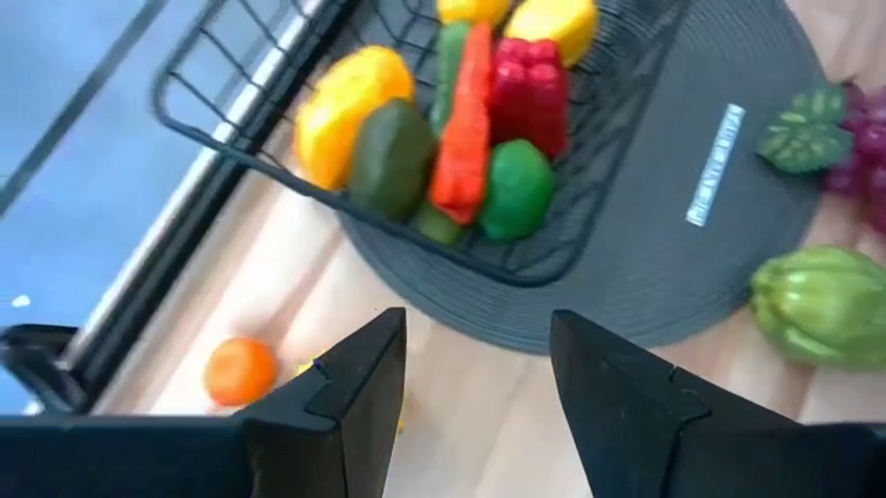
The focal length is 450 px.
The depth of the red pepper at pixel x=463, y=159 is 262 millimeters.
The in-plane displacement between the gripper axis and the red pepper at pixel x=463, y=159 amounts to 1 millimeter to the left and 17 millimeters up.
